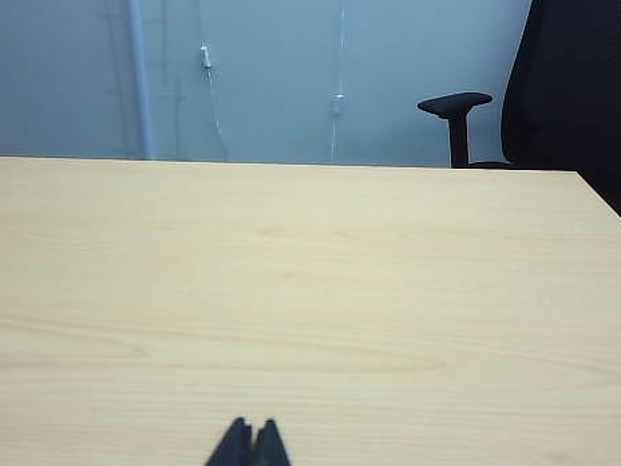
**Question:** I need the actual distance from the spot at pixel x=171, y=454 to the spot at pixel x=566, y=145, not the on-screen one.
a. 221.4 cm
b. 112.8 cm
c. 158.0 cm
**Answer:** c.

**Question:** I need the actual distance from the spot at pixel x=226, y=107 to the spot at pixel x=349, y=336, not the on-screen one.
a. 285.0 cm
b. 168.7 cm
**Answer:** b.

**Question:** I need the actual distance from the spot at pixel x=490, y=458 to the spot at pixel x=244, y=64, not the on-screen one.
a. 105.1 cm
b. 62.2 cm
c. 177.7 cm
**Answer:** c.

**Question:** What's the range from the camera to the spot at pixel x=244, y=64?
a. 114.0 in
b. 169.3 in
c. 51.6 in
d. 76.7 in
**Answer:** d.

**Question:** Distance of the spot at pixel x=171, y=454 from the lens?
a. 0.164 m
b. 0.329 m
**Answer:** b.

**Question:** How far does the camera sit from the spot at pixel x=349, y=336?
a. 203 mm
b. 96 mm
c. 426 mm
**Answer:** c.

